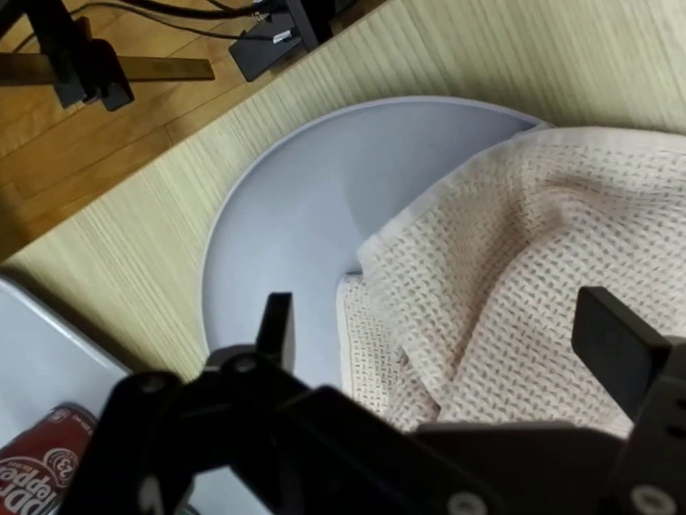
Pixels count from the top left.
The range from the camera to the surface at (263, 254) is 30.1 centimetres.
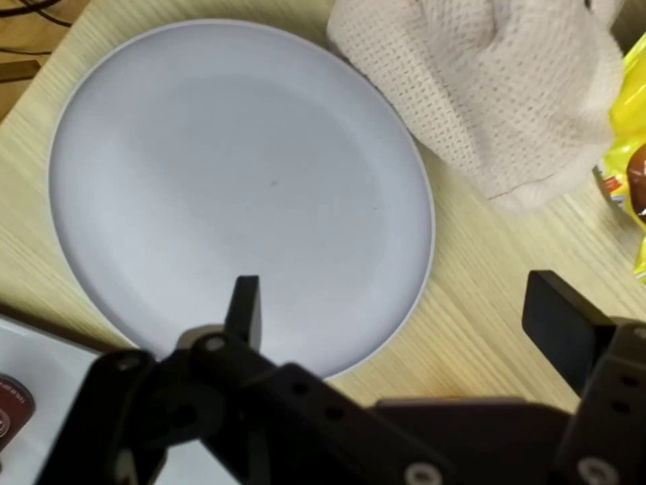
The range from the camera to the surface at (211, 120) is 30.7 centimetres.
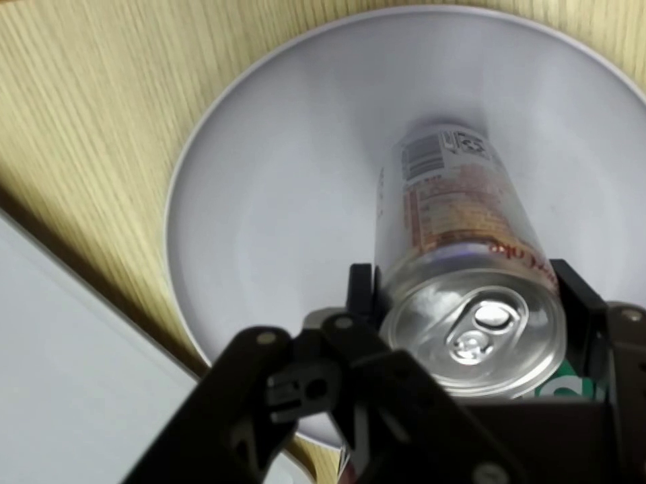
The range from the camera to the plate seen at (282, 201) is 25.3 centimetres.
